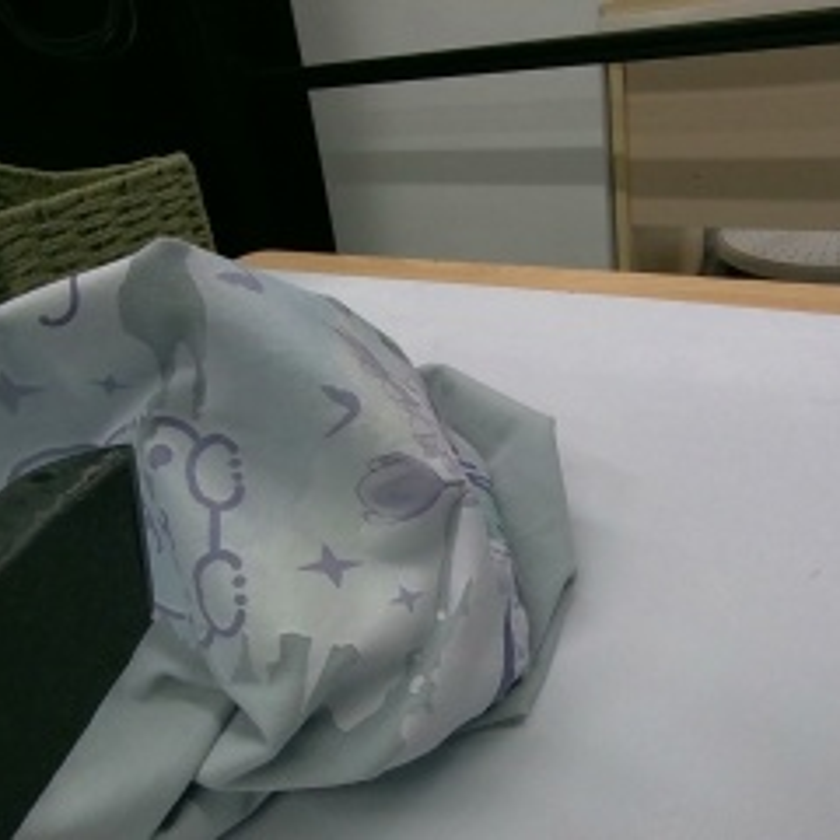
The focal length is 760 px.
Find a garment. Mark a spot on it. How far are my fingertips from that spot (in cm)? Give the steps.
Where the fingertips would meet: at (506, 478), depth: about 11.2 cm
Garment: at (285, 526), depth: about 19.7 cm
Forward = object depth - fingertip depth = 19.7 - 11.2 = 8.5 cm
Right of the fingertips: about -5.0 cm
Down from the fingertips: about 1.9 cm
Total distance = sqrt(forward^2 + right^2 + down^2) = sqrt(8.5^2 + (-5.0)^2 + 1.9^2) = 10.0 cm
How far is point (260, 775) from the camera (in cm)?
19.9
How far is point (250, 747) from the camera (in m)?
0.19
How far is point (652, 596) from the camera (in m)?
0.26
